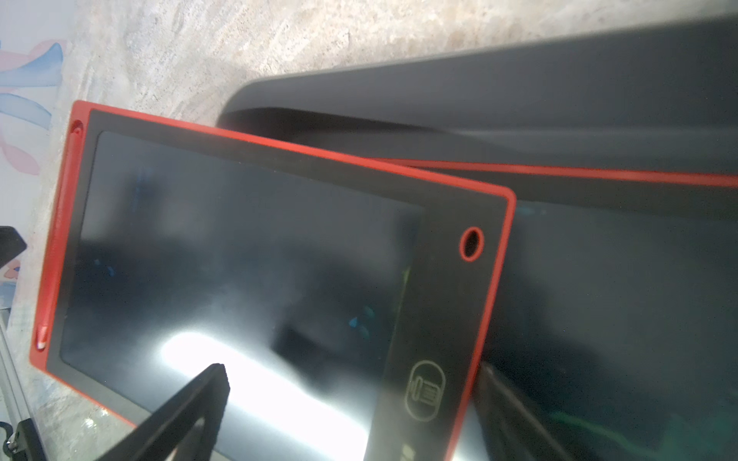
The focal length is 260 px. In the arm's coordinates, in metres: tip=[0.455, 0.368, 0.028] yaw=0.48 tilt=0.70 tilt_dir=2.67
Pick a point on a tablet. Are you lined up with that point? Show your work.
Tablet: at (306, 266)
Where the gripper would land if it went straight down: (354, 377)
Error right in the image: about -0.018 m
Error up in the image: about 0.037 m
Image right, in the arm's axes = (cos(yaw), sin(yaw)) = (cos(0.48), sin(0.48)) = (0.887, 0.462)
Image up, in the arm's axes = (-sin(yaw), cos(yaw)) = (-0.462, 0.887)
Move = error right * image right + error up * image up = -0.018 * (0.887, 0.462) + 0.037 * (-0.462, 0.887) = (-0.033, 0.025) m
New position = tip + move = (0.455, 0.368) + (-0.033, 0.025) = (0.422, 0.393) m
Length of the move = sqrt((-0.033)^2 + 0.025^2) = 0.041 m
Lined up (within 0.02 m)? 0.041 >= 0.02, so no
